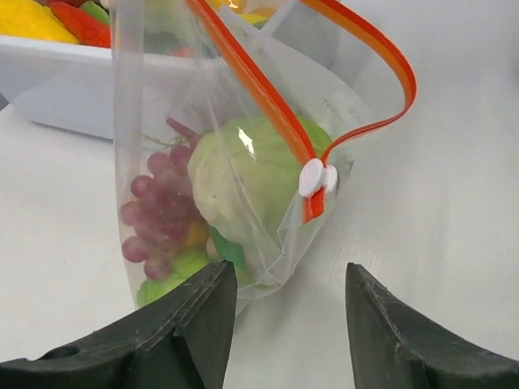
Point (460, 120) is 0.0 centimetres above the tabletop.
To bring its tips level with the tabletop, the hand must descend 19.7 centimetres.
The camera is 32.2 centimetres above the tabletop.
